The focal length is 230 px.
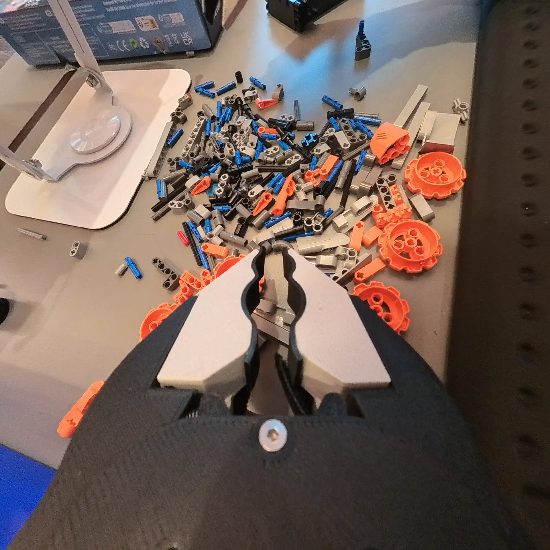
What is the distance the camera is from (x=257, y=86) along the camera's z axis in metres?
0.25

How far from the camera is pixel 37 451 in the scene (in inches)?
6.57

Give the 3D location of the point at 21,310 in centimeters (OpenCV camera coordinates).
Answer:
(-23.2, 3.2, 21.1)

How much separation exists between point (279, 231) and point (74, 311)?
0.19m

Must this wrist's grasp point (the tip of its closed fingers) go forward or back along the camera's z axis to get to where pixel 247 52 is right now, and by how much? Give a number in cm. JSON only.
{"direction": "forward", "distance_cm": 12.6}

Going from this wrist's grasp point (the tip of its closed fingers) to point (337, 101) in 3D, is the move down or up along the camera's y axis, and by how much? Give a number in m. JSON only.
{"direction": "up", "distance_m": 0.150}

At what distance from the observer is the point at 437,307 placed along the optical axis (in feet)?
0.50

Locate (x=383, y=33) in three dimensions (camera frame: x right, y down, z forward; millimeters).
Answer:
(116, -256, 245)

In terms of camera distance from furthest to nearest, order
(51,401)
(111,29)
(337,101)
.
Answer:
(111,29)
(337,101)
(51,401)

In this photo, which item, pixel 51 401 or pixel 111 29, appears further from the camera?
pixel 111 29

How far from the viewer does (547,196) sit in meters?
0.14

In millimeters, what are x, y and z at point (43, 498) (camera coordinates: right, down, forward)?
(-44, 43, 44)

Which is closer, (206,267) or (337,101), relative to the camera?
(206,267)

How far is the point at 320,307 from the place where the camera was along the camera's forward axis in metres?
0.09

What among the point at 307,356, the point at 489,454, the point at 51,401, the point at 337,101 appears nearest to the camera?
the point at 307,356

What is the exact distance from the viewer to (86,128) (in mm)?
265

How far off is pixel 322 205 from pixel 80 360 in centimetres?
22.7

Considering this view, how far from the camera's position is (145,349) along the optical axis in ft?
0.24

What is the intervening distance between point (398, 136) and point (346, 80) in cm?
11.2

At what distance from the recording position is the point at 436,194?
0.17 m

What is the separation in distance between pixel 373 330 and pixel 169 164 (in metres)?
0.24

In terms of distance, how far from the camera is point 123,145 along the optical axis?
257 millimetres

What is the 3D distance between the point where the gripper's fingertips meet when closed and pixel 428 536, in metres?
0.13

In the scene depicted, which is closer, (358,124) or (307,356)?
(307,356)

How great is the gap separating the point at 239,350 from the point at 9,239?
326mm

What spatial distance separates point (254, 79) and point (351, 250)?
22.7cm

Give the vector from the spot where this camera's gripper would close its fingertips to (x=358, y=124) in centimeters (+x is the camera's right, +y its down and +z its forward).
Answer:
(7.4, -11.9, 5.4)
